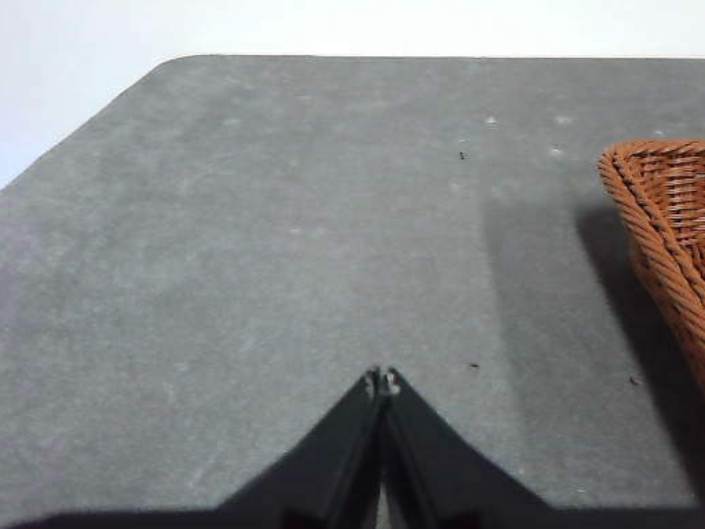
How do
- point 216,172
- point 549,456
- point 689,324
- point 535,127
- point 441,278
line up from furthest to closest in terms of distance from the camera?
1. point 535,127
2. point 216,172
3. point 441,278
4. point 549,456
5. point 689,324

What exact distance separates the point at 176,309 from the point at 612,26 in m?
0.583

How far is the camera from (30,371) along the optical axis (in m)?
0.304

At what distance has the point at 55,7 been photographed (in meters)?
0.713

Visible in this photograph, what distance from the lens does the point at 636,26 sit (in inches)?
26.55

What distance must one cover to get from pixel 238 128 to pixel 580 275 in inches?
12.97

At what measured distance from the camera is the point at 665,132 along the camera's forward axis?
1.698 feet

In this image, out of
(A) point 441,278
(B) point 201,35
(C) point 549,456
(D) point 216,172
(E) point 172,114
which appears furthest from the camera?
(B) point 201,35

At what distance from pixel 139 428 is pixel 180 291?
98mm

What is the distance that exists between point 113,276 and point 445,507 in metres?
0.327

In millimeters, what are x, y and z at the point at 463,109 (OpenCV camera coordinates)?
(104, -145, 577)

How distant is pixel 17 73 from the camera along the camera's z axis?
29.66 inches

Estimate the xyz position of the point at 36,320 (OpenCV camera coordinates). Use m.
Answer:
(-0.165, 0.030, 0.337)

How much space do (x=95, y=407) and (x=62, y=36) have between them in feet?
1.938

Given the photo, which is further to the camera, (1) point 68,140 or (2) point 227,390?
(1) point 68,140

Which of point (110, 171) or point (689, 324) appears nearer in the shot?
point (689, 324)

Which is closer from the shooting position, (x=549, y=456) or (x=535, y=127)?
(x=549, y=456)

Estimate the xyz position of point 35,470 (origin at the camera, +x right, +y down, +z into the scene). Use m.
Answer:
(-0.126, 0.082, 0.256)

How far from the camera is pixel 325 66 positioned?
69.6 centimetres

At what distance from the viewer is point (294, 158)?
49.6 centimetres

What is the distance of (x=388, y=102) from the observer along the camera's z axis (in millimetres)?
597

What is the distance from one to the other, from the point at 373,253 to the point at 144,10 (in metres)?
0.495

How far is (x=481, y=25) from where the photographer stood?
69.0cm
